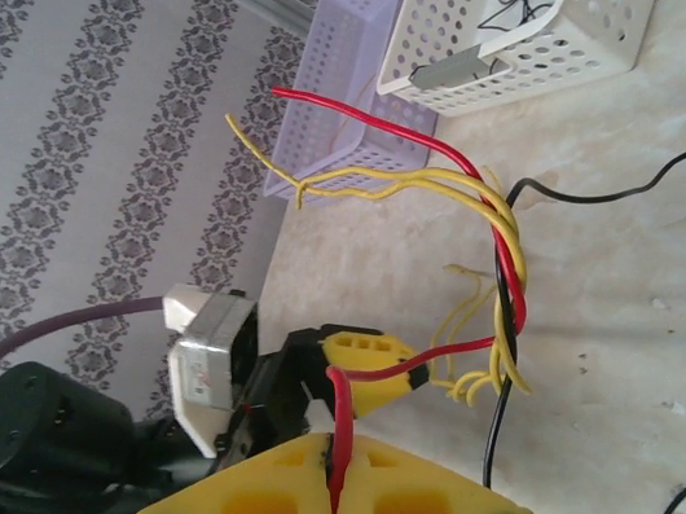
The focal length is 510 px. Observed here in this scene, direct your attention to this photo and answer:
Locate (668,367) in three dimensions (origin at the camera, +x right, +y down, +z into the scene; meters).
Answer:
(0.164, 0.055, 0.256)

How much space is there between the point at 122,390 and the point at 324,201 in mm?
420

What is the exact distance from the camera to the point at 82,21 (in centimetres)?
75.5

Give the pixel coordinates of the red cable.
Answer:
(444,149)

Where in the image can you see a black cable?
[497, 420]

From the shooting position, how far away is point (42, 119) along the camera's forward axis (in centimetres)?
72.4

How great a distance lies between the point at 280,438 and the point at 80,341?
0.58 meters

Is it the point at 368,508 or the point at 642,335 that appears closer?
the point at 368,508

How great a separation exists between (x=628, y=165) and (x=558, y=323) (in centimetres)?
10.6

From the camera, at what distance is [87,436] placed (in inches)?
9.54

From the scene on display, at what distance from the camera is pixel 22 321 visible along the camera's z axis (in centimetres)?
70.1

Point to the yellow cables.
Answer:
(373, 183)

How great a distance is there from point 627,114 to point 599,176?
0.04 metres

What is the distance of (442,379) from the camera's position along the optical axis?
1.278ft

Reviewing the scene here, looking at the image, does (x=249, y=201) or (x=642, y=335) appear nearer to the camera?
(x=642, y=335)

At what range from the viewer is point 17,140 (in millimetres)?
708

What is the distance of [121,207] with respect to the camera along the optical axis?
0.77 meters

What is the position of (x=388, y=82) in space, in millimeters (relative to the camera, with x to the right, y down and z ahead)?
(42, -161, 472)

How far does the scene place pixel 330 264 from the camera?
0.63m

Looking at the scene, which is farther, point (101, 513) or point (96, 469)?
point (101, 513)
